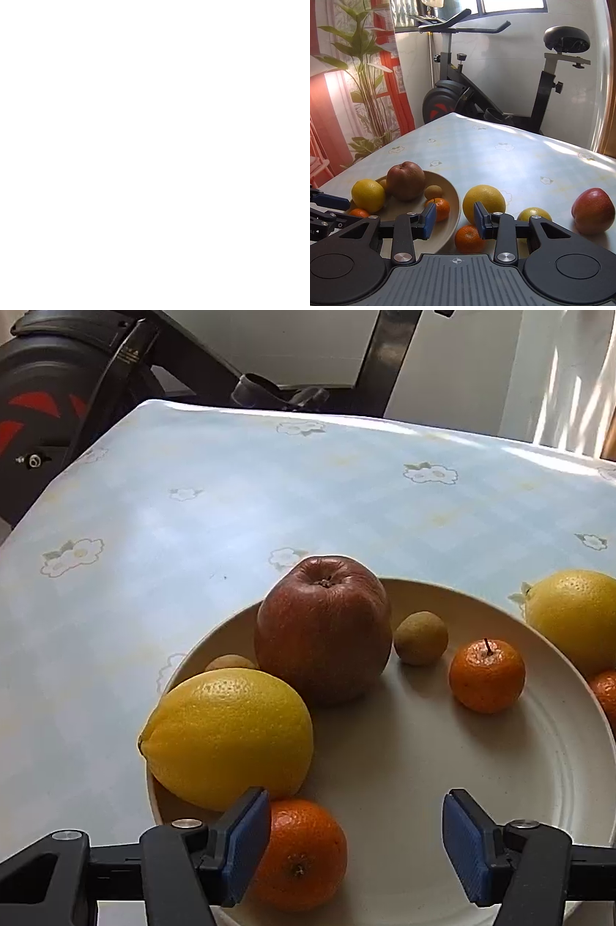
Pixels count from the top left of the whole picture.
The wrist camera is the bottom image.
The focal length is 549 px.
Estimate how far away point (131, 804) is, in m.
0.22
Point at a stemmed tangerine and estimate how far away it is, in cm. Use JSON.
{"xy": [486, 677], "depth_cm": 24.6}
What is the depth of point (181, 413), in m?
0.50
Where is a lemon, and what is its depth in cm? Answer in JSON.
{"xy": [228, 735], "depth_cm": 18.6}
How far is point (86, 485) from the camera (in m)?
0.39
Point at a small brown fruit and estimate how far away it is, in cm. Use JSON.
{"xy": [421, 637], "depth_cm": 26.6}
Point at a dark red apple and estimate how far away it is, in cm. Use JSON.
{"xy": [324, 639], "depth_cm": 22.2}
